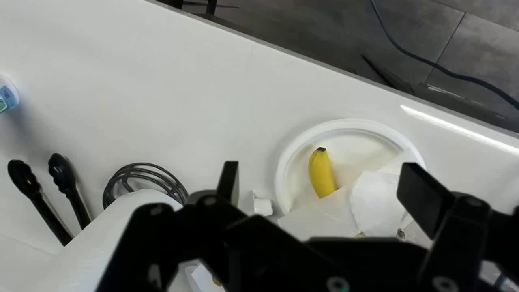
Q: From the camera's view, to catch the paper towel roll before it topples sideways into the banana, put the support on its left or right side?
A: Right.
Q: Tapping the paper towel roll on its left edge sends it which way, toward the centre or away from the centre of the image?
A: Toward the centre.
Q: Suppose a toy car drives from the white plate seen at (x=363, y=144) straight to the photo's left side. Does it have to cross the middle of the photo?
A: Yes.
